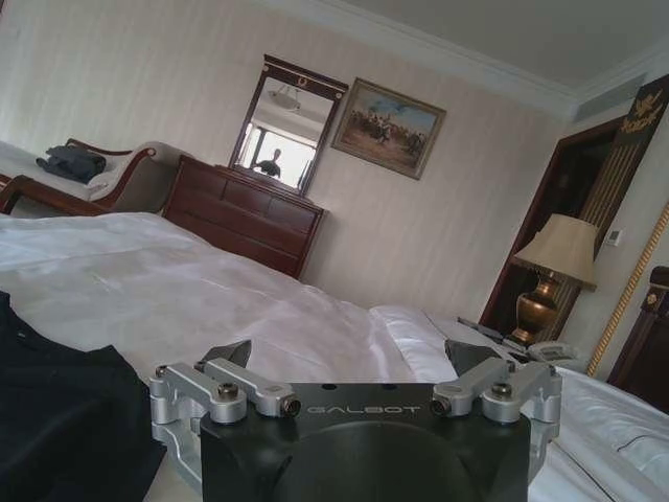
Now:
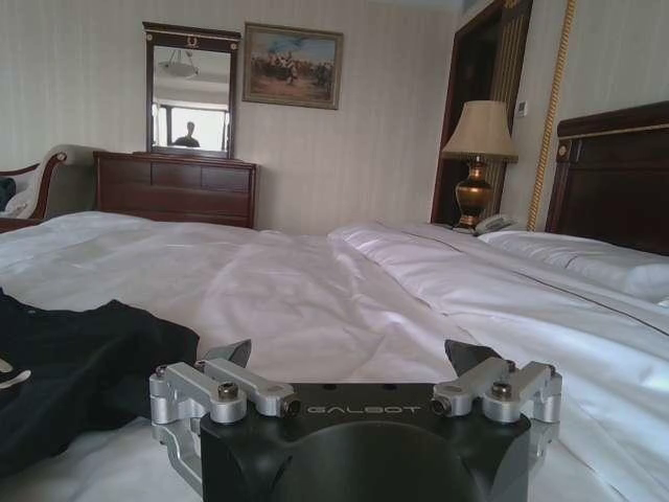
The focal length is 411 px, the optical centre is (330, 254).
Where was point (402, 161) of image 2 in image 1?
[469, 249]
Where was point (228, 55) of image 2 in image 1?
[331, 102]
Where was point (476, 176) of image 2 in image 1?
[543, 292]
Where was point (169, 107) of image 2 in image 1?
[264, 130]
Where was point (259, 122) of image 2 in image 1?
[340, 171]
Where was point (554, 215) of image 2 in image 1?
[623, 367]
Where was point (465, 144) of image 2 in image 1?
[541, 256]
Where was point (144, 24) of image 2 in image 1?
[265, 56]
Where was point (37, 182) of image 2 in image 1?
[123, 167]
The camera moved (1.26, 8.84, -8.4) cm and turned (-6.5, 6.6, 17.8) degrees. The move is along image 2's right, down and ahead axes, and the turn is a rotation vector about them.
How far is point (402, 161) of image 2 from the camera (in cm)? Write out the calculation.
In image 1: (469, 249)
Lens distortion: small
With the camera's turn undone = (469, 249) rotated by (6.5, -6.6, -17.8) degrees = (405, 169)
Shift in y = 169 - 161 = 8 px, too small to triangulate
Depth ≈ 360.5 cm
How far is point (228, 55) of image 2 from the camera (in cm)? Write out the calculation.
In image 1: (331, 102)
Lens distortion: small
With the camera's turn undone = (331, 102) rotated by (6.5, -6.6, -17.8) degrees = (226, 60)
Shift in y = 60 - 55 = 5 px, too small to triangulate
Depth ≈ 325.5 cm
